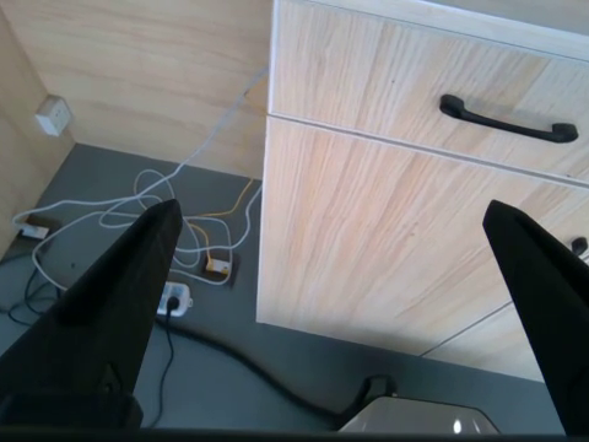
* **distance camera to the black drawer handle located at [509, 127]:** 0.354 m.
* **distance from camera to the point at [57, 364]:** 0.073 m.
* **the point at [410, 354] camera range:** 1.017 m.
* **the point at [232, 252] distance from viewpoint:** 1.115 m.
* **farther from viewpoint the point at [498, 31] vs the point at [269, 359]:** The point at [269, 359].
